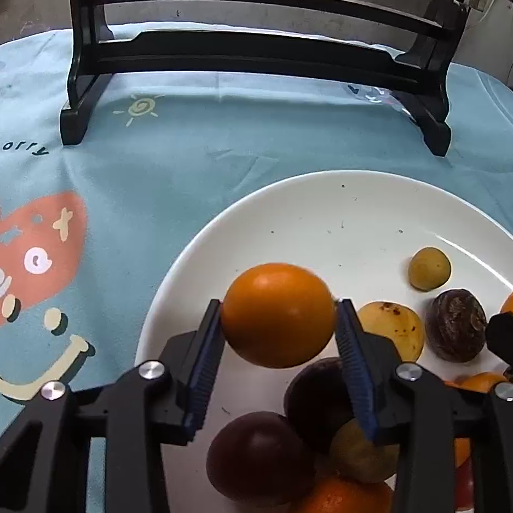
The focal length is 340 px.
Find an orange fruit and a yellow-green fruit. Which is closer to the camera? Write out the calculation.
Orange fruit: pixel (277, 310), depth ≈ 9.8 cm
Yellow-green fruit: pixel (429, 272), depth ≈ 17.8 cm
Depths: 9.8 < 17.8
Closer: orange fruit
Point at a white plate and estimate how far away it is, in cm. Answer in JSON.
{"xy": [350, 226], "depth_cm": 20.7}
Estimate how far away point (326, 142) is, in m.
0.27
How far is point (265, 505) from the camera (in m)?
0.09
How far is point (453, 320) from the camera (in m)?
0.15
